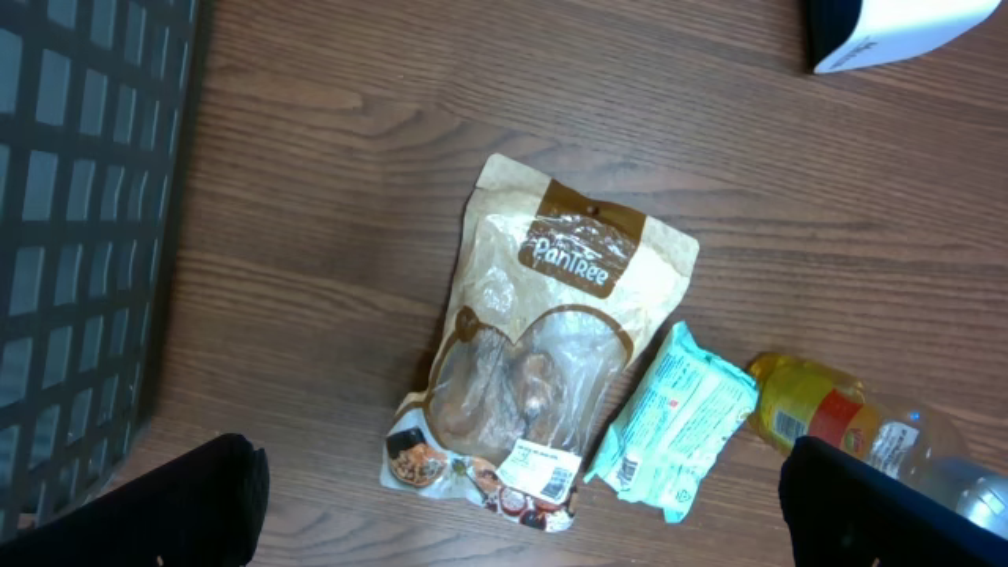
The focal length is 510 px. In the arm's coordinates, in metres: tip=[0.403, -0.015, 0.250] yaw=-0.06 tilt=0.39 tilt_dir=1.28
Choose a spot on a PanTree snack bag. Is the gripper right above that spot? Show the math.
PanTree snack bag: pixel (575, 268)
Spot straight below the gripper: (473, 310)
Offset right in the image ≈ 0.067 m
Offset up in the image ≈ 0.026 m
Image right, in the arm's axes = (cos(yaw), sin(yaw)) = (cos(-0.06), sin(-0.06)) = (0.998, -0.060)
Image up, in the arm's axes = (-sin(yaw), cos(yaw)) = (0.060, 0.998)
Move = offset right · image right + offset up · image up = 0.067 · (0.998, -0.060) + 0.026 · (0.060, 0.998) = (0.068, 0.022) m
Target = tip + move = (0.403, -0.015) + (0.068, 0.022) = (0.471, 0.007) m
Length of the move = √(0.068² + 0.022²) = 0.071 m
Lined up (within 0.02 m)? 0.071 ≥ 0.02, so no
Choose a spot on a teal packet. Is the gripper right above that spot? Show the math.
Teal packet: pixel (690, 403)
Spot straight below the gripper: (473, 310)
Offset right in the image ≈ 0.143 m
Offset up in the image ≈ -0.063 m
Image right, in the arm's axes = (cos(yaw), sin(yaw)) = (cos(-0.06), sin(-0.06)) = (0.998, -0.060)
Image up, in the arm's axes = (-sin(yaw), cos(yaw)) = (0.060, 0.998)
Move = offset right · image right + offset up · image up = 0.143 · (0.998, -0.060) + (-0.063) · (0.060, 0.998) = (0.139, -0.071) m
Target = tip + move = (0.403, -0.015) + (0.139, -0.071) = (0.542, -0.086) m
Length of the move = √(0.139² + (-0.071)²) = 0.156 m
Lined up (within 0.02 m)? 0.156 ≥ 0.02, so no
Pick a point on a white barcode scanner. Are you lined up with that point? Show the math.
White barcode scanner: pixel (867, 32)
Spot straight below the gripper: (473, 310)
Offset right in the image ≈ 0.226 m
Offset up in the image ≈ 0.166 m
Image right, in the arm's axes = (cos(yaw), sin(yaw)) = (cos(-0.06), sin(-0.06)) = (0.998, -0.060)
Image up, in the arm's axes = (-sin(yaw), cos(yaw)) = (0.060, 0.998)
Move = offset right · image right + offset up · image up = 0.226 · (0.998, -0.060) + 0.166 · (0.060, 0.998) = (0.236, 0.152) m
Target = tip + move = (0.403, -0.015) + (0.236, 0.152) = (0.639, 0.137) m
Length of the move = √(0.236² + 0.152²) = 0.281 m
Lined up (within 0.02 m)? 0.281 ≥ 0.02, so no
